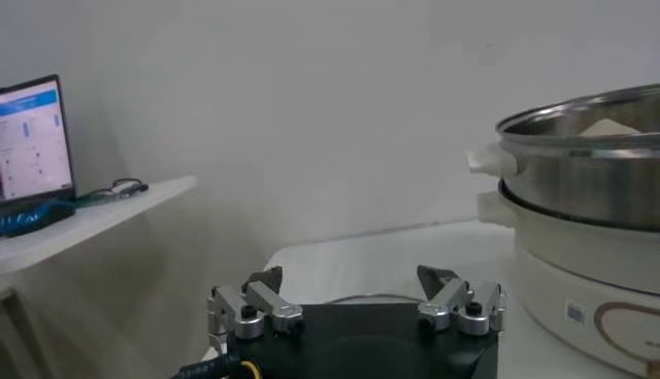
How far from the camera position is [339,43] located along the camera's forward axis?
64.0 cm

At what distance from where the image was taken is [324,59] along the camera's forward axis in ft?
2.14

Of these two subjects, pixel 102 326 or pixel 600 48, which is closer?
pixel 600 48

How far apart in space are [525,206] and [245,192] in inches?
22.42

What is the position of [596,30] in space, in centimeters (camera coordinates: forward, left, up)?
(56.3, -44.2, 27.3)

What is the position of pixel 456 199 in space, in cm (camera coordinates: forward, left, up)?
(68.3, -24.8, -1.3)

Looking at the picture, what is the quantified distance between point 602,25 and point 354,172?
1.612 ft

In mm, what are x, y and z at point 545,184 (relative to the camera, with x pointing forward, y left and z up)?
(305, -192, 7)

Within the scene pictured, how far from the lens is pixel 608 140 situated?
0.24 meters

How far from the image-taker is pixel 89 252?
0.87 m

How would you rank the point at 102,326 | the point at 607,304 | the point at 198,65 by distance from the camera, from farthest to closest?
the point at 102,326, the point at 198,65, the point at 607,304

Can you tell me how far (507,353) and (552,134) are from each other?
0.912 ft

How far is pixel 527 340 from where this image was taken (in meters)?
0.36

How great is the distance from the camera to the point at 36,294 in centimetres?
94.0

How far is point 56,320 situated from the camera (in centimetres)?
95.3

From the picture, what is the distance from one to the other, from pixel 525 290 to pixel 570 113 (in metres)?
0.24

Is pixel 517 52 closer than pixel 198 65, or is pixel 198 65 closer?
pixel 517 52

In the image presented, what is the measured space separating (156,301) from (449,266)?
746 millimetres

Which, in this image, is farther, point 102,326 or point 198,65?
point 102,326

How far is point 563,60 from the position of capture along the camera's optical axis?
584 millimetres

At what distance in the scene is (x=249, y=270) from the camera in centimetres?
80.5

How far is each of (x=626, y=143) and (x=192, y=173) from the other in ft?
2.44

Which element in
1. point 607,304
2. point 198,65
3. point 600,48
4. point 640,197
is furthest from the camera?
point 198,65
